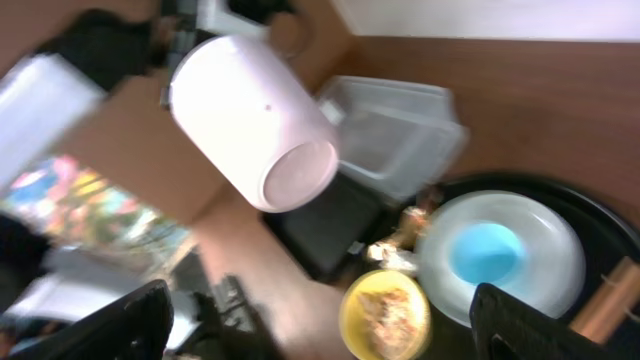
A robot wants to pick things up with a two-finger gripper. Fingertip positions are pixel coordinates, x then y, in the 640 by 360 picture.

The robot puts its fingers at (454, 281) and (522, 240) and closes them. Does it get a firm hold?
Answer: Yes

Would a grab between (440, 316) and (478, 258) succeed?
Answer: No

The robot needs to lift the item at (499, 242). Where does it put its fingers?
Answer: [[451, 277], [526, 243]]

